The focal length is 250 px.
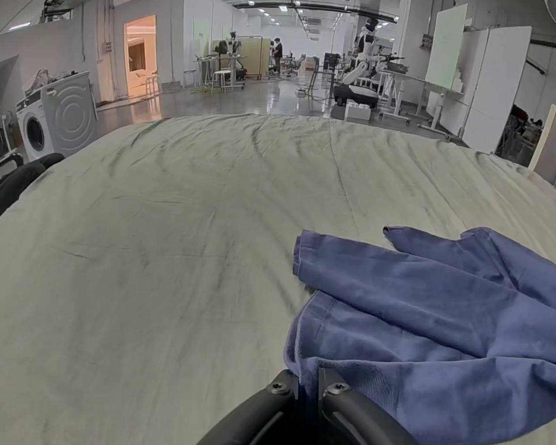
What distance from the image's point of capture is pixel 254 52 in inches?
234.86

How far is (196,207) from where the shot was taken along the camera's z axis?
0.38m

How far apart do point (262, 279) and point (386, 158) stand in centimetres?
48.7

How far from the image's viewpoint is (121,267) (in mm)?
276

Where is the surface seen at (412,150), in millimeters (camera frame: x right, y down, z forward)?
(394, -230, 674)

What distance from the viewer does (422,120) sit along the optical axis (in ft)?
11.86

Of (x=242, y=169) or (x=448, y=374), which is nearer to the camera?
(x=448, y=374)

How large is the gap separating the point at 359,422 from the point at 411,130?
12.178 feet

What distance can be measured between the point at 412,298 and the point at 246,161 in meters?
0.42

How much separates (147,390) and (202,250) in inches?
6.84

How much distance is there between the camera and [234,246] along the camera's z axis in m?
0.31

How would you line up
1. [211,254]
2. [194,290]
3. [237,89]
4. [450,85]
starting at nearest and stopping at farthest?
[194,290] → [211,254] → [450,85] → [237,89]

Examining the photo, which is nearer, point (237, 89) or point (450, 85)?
point (450, 85)

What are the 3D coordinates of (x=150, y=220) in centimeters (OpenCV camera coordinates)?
(-19.2, -0.9, 35.4)

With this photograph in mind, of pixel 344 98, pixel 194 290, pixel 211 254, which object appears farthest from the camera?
pixel 344 98

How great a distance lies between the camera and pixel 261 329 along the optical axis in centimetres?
21.6

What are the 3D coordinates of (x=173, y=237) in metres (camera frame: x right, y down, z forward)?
(-0.141, 0.016, 0.322)

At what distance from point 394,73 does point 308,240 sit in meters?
4.05

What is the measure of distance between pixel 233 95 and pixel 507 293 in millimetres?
5181

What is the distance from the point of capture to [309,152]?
576mm

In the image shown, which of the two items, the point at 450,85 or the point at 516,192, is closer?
the point at 516,192

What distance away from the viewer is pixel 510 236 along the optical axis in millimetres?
352

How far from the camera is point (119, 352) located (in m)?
0.19
